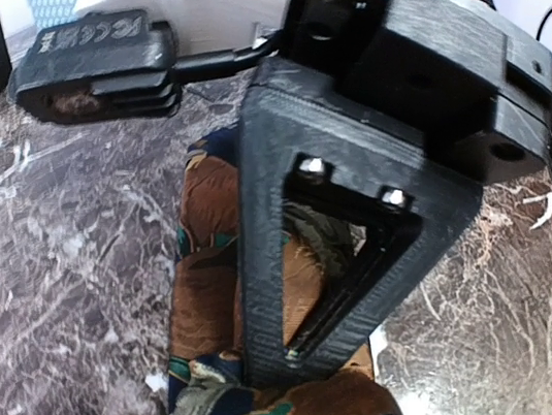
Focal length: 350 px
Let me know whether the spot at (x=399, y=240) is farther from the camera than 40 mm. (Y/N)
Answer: Y
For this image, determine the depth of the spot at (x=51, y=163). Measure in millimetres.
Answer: 184 mm from the camera.
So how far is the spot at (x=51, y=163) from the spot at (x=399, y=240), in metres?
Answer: My estimate is 0.197 m.
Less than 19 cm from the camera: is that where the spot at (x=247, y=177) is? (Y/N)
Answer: Y
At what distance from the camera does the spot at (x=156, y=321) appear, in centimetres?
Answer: About 12.3 cm from the camera.
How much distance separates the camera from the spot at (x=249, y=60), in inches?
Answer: I'd estimate 3.7 in.
